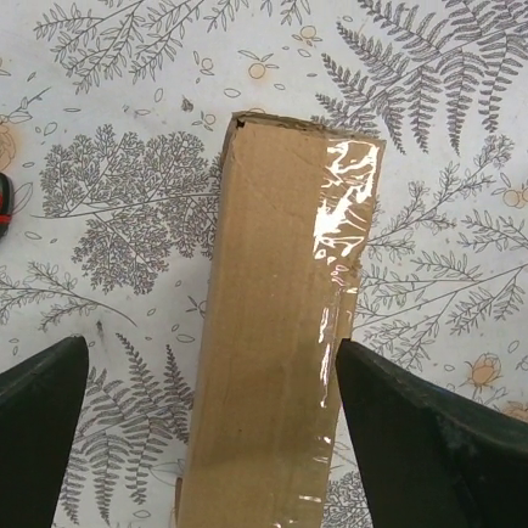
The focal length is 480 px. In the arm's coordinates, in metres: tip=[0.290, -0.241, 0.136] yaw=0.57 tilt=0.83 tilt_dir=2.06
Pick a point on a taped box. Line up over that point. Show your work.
Taped box: pixel (301, 179)
Going straight down, the gripper lands at: (208, 341)
Error right in the image: about 0.032 m
Error up in the image: about 0.057 m
Image right, in the arm's axes = (cos(yaw), sin(yaw)) = (cos(0.57), sin(0.57)) = (0.842, 0.540)
Image up, in the arm's axes = (-sin(yaw), cos(yaw)) = (-0.540, 0.842)
Move = error right * image right + error up * image up = 0.032 * (0.842, 0.540) + 0.057 * (-0.540, 0.842) = (-0.004, 0.065) m
Goal = tip + move = (0.290, -0.241) + (-0.004, 0.065) = (0.286, -0.176) m
Length of the move = sqrt((-0.004)^2 + 0.065^2) = 0.065 m
Already lined up (within 0.02 m)? 0.065 >= 0.02, so no
